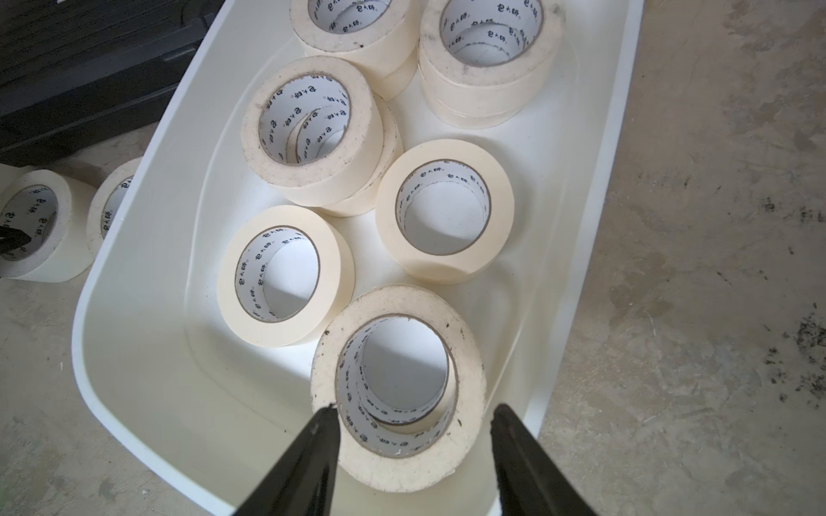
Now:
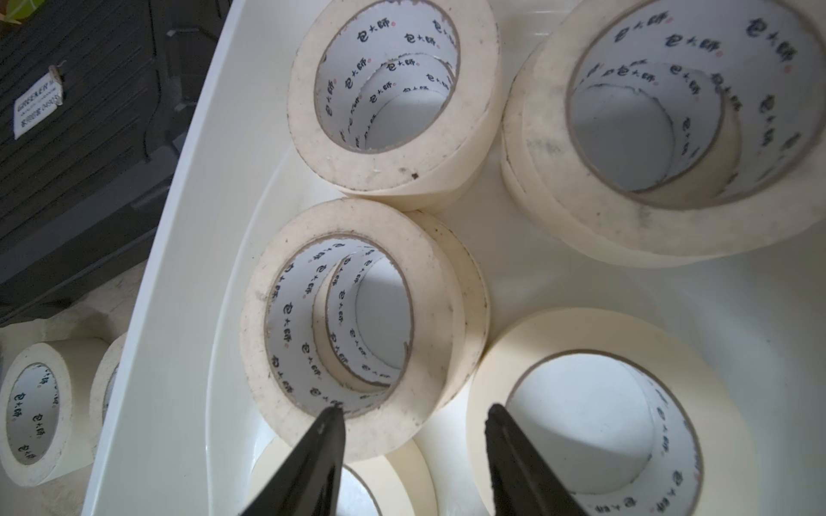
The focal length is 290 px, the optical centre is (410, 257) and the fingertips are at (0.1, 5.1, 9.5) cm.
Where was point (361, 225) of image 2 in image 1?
[327, 69]
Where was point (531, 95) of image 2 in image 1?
[425, 14]
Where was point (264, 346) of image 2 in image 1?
[257, 132]
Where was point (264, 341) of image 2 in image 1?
[258, 129]
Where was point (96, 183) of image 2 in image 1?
[137, 38]
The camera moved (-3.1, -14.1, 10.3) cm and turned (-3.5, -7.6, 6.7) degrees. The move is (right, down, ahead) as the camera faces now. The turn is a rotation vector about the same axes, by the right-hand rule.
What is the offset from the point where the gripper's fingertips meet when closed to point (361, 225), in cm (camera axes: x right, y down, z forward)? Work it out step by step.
Same point in image 1: (327, 69)
Lens distortion: small, but non-square pixels can throw off triangulation
Depth ≈ 14.0 cm
Right of the camera = (x − centre x) × depth ÷ focal length = (361 − 410) × 14.0 ÷ 290 = -2.4 cm
Down from the camera = (y − centre y) × depth ÷ focal length = (225 − 257) × 14.0 ÷ 290 = -1.5 cm
From the fingertips = (right, down, depth) − fingertips = (-2.4, -1.5, 14.0) − (0.1, 5.1, 9.5) = (-2.5, -6.6, 4.5) cm
Between the fingers? no
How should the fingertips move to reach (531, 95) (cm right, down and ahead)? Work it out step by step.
Same point in image 1: (425, 14)
Lens distortion: small, but non-square pixels can throw off triangulation
Depth ≈ 12.4 cm
Right of the camera ≈ 5.1 cm
Down from the camera ≈ -6.5 cm
From the fingertips = (right, down, depth) − fingertips = (5.1, -6.5, 12.4) − (0.1, 5.1, 9.5) = (5.0, -11.6, 2.9) cm
Between the fingers? no
